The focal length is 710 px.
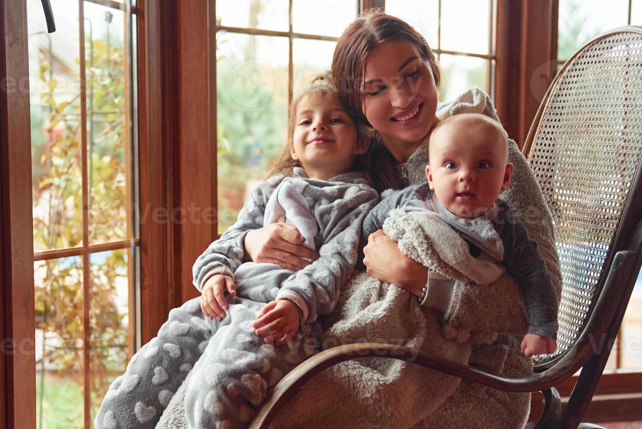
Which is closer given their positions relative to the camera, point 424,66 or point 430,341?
point 430,341

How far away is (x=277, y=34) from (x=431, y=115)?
0.84 m

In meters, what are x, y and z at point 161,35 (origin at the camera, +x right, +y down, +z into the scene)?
(-0.47, -0.53, 2.07)

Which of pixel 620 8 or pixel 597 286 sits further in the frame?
pixel 620 8

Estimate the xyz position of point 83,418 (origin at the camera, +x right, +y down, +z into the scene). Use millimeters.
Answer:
(-683, 587, 1986)

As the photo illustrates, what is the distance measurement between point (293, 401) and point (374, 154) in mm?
650

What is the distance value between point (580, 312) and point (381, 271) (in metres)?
0.48

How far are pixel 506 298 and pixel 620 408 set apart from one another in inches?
77.4

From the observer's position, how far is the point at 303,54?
228 cm

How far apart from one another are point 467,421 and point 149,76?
1.33 metres

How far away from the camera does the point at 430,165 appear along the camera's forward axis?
52.9 inches

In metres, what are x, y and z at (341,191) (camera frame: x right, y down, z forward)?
(0.04, -0.05, 1.48)

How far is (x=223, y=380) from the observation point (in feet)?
3.77

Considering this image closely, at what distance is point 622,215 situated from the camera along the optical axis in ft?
4.74

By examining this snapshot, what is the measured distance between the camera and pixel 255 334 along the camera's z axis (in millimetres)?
1233

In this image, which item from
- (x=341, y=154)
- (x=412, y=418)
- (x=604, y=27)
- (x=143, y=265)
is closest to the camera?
(x=412, y=418)

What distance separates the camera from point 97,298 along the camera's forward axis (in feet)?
6.62

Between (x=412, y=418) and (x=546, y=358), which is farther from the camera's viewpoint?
(x=546, y=358)

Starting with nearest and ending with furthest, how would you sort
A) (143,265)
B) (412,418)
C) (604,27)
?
(412,418) → (143,265) → (604,27)

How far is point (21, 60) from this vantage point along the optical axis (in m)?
1.65

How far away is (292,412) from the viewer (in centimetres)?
121

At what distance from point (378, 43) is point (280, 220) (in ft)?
1.43

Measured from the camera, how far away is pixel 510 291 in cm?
131
